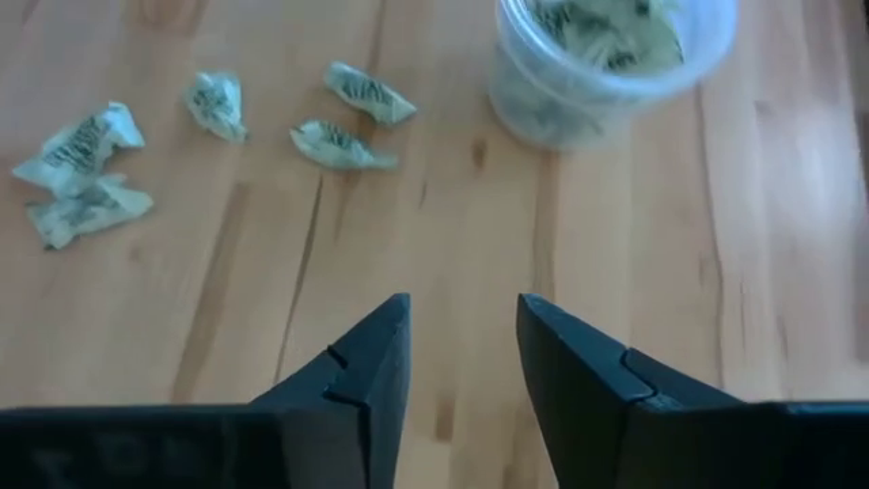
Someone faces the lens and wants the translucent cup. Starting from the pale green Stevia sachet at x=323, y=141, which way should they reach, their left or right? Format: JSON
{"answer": "left"}
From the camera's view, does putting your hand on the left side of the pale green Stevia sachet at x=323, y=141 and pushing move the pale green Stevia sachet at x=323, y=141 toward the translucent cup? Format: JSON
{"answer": "yes"}
